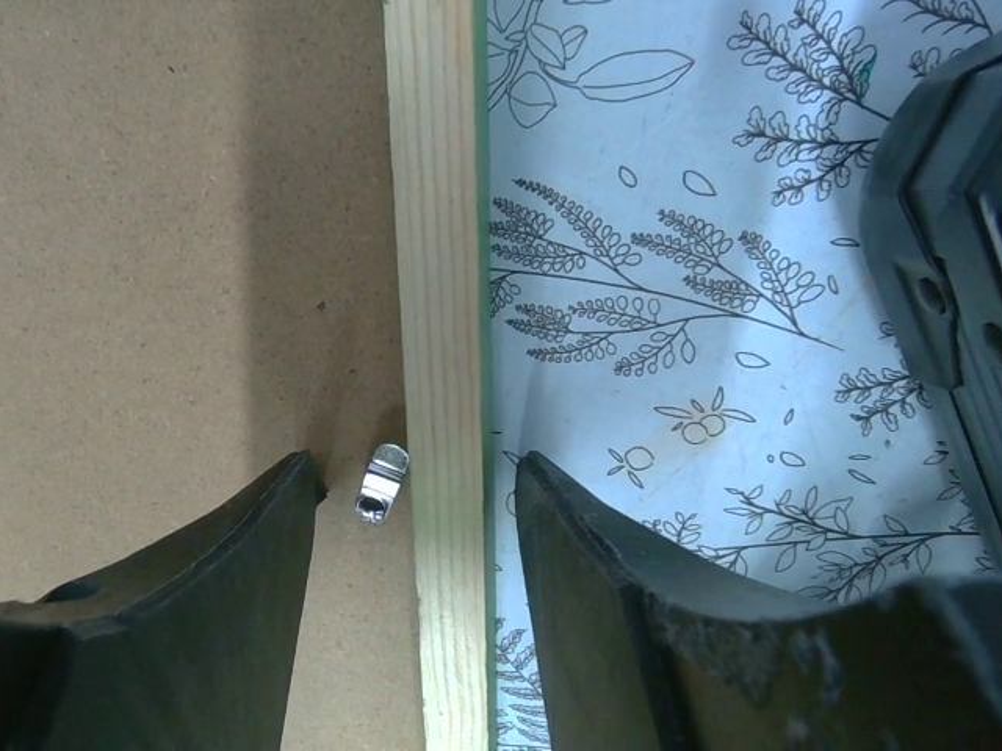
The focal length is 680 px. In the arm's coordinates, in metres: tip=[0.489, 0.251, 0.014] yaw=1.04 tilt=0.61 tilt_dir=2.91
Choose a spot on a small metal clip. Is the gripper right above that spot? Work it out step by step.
Small metal clip: pixel (384, 476)
Going straight down, the gripper lands at: (412, 466)
Gap right in the picture ≈ -0.007 m
Gap up in the picture ≈ -0.005 m
Picture right, in the arm's axes = (cos(yaw), sin(yaw)) = (cos(1.04), sin(1.04)) = (0.506, 0.862)
Picture up, in the arm's axes = (-sin(yaw), cos(yaw)) = (-0.862, 0.506)
Move = gap right × picture right + gap up × picture up = -0.007 × (0.506, 0.862) + (-0.005) × (-0.862, 0.506) = (0.001, -0.009) m
Target = tip + move = (0.489, 0.251) + (0.001, -0.009) = (0.490, 0.242) m
Length of the move = √(0.001² + (-0.009)²) = 0.009 m
Lined up (within 0.02 m)? 0.009 < 0.02, so yes
